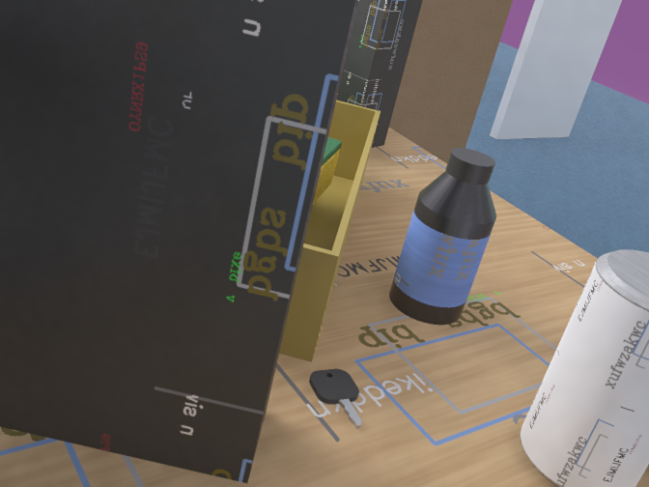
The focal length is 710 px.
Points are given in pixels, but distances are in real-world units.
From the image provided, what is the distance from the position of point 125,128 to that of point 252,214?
0.06 metres

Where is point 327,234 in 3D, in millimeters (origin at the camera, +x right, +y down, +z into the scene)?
(3, -8, 581)

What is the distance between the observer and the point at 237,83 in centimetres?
25.2

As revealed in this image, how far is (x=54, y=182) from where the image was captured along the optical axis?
0.906ft

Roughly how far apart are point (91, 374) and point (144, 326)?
0.127 feet

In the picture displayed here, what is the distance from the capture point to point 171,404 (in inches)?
12.63

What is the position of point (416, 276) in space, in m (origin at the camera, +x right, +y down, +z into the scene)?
(0.063, 0.023, 0.488)

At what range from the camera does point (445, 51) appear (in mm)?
1465

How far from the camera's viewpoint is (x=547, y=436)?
378 mm

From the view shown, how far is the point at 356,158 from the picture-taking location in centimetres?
68.3

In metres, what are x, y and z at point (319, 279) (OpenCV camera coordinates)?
(-0.003, 0.021, 0.406)

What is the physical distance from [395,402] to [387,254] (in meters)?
0.18

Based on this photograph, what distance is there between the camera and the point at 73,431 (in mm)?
334

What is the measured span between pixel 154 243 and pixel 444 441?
20.7 centimetres

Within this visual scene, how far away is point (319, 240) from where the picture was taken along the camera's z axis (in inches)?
22.38

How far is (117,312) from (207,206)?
0.07m

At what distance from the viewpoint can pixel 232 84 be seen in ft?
0.83
